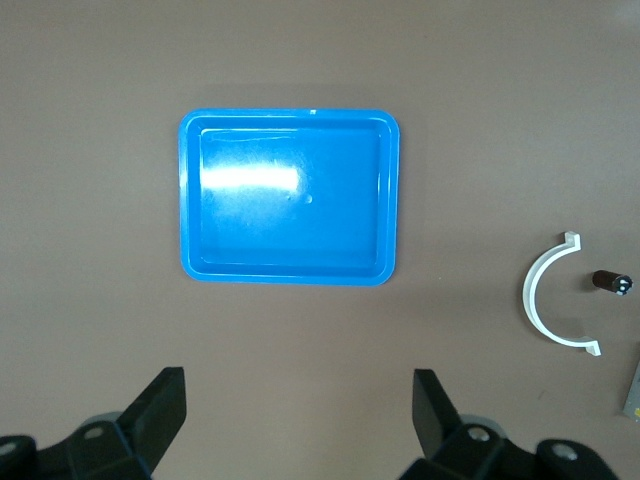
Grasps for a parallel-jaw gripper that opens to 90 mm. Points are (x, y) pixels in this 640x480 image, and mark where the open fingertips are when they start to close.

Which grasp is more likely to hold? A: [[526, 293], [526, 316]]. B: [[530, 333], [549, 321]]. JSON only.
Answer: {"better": "B", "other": "too_narrow"}

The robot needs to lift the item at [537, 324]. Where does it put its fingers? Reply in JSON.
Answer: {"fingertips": [[515, 308], [536, 303]]}

